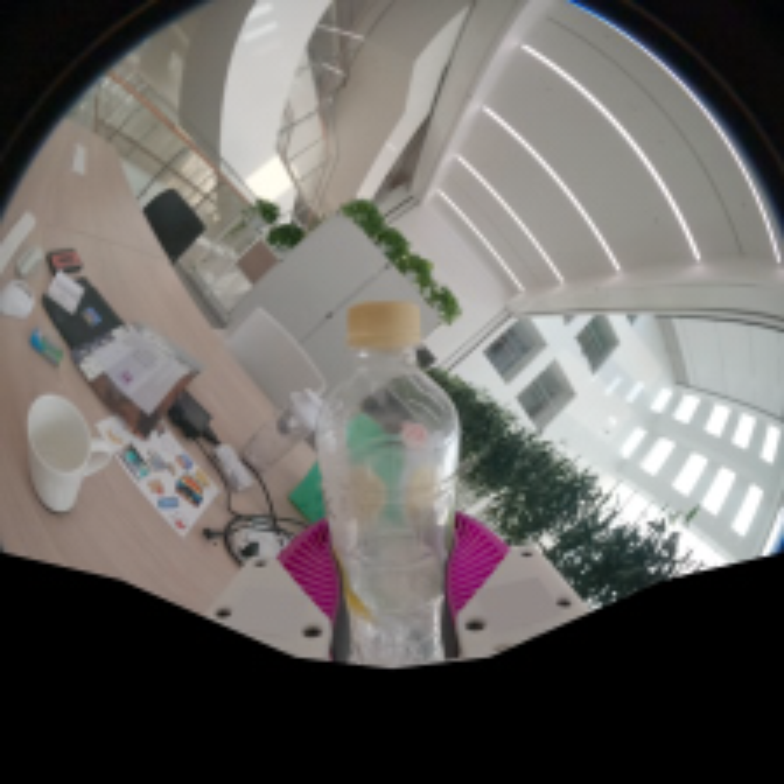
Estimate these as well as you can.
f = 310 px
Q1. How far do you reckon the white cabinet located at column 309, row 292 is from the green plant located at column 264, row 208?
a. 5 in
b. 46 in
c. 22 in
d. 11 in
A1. b

